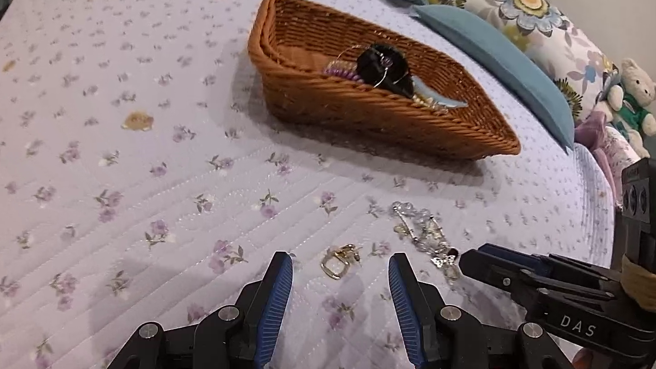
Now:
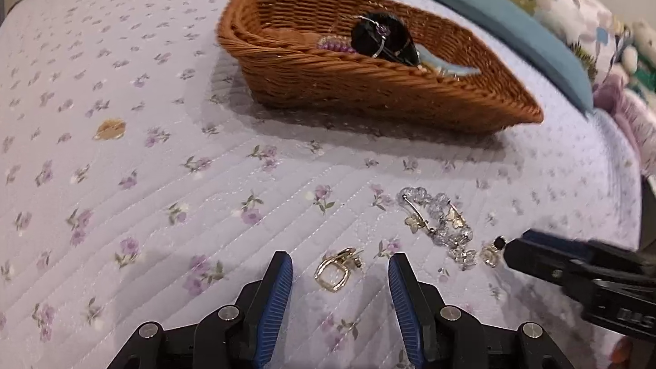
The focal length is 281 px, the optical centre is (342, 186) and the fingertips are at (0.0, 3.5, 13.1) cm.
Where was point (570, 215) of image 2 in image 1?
[540, 238]
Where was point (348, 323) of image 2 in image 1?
[347, 306]
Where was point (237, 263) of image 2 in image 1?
[255, 249]
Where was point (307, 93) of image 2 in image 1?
[318, 112]
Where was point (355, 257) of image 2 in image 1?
[355, 252]
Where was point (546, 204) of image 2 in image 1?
[518, 227]
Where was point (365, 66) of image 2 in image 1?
[372, 95]
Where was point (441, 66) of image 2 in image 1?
[432, 98]
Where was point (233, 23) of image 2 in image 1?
[262, 42]
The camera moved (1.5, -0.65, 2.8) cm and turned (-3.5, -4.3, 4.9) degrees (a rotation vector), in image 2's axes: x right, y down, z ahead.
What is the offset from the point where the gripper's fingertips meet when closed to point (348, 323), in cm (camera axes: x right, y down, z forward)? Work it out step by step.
In image 1: (347, 306)
Lens distortion: small
Corrected for the turn = (347, 306) rotated by (3.5, 4.3, -4.9) degrees = (377, 285)
Shift in y = 285 - 323 = -38 px
Pixels from centre = 285 - 186 = 99 px
Depth = (focal length * move down - pixels from centre * move ahead) / shift = (281 * (-0.65) - 99 * 2.8) / (-38) = (-182.65 - 277.2) / (-38) = -459.85 / (-38) = 12.1 cm
Right of the camera ≈ 0.3 cm
Down from the camera ≈ 6.4 cm
Offset = (right, down, depth) - fingertips = (0.3, 6.4, 12.1) - (0.0, 3.5, 13.1) = (0.3, 2.9, -1.0) cm
Between the fingers? no
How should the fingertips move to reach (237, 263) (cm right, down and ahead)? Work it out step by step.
In image 1: (255, 249)
Lens distortion: too large to triangulate
Estimated depth ≈ 11.5 cm
Right of the camera ≈ -4.6 cm
Down from the camera ≈ 3.4 cm
Offset = (right, down, depth) - fingertips = (-4.6, 3.4, 11.5) - (0.0, 3.5, 13.1) = (-4.6, -0.1, -1.6) cm
Between the fingers? maybe
